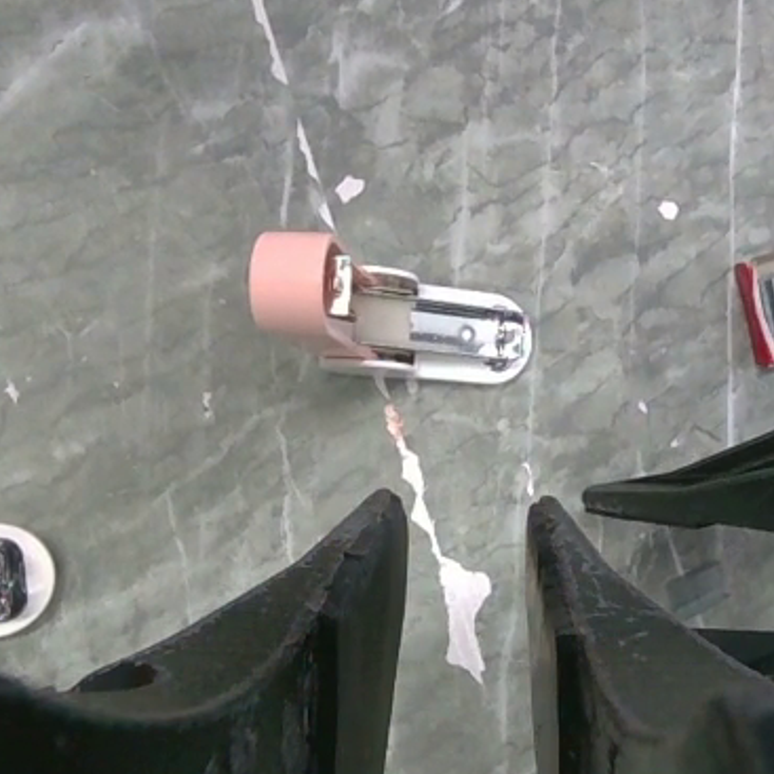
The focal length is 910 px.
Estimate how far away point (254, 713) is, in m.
0.063
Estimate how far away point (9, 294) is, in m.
0.226
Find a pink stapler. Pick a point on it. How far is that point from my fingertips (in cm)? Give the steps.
Where the fingertips would meet: pixel (464, 509), depth ≈ 14.9 cm
Pink stapler: pixel (389, 327), depth ≈ 24.7 cm
Forward = object depth - fingertip depth = 24.7 - 14.9 = 9.8 cm
Right of the fingertips ≈ -2.4 cm
Down from the fingertips ≈ -3.8 cm
Total distance = √(forward² + right² + down²) = √(9.8² + (-2.4)² + (-3.8)²) = 10.8 cm
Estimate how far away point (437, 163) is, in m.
0.277
